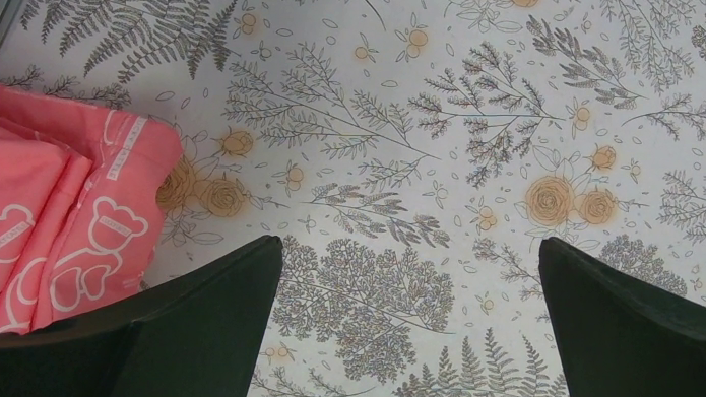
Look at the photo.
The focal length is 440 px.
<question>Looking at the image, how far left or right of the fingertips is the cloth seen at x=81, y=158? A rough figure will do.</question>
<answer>Left by 7 in</answer>
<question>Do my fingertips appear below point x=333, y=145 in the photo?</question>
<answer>Yes</answer>
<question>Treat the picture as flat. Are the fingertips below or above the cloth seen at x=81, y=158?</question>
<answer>Below</answer>
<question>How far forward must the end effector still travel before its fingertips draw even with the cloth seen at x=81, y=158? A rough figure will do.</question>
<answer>Approx. 3 in</answer>
